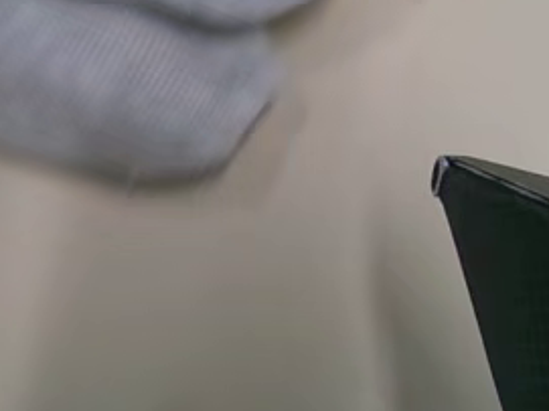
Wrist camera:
Input: Measured from the camera, is point (39, 134) farther than point (509, 320)? Answer yes or no.
Output: Yes
Input: Does point (236, 316) fall at a range of less than 20 cm from the camera? Answer yes or no.
Output: Yes
Input: Could you estimate how far point (207, 134) is from the camera?
Output: 14.3 cm
Input: is the camera less than 30 cm away from point (315, 142)
Answer yes or no.
Output: Yes
Input: which is nearer, point (290, 373) or point (304, 23)
Output: Point (290, 373)
